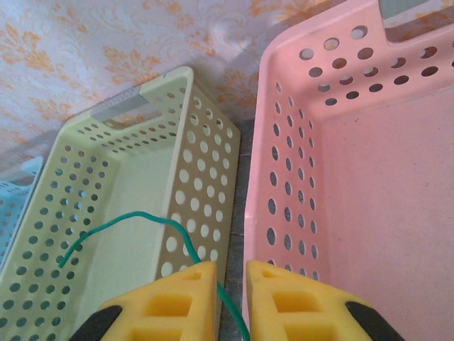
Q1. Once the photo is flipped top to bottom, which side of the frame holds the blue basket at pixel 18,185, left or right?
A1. left

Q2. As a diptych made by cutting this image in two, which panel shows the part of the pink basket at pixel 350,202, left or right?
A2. right

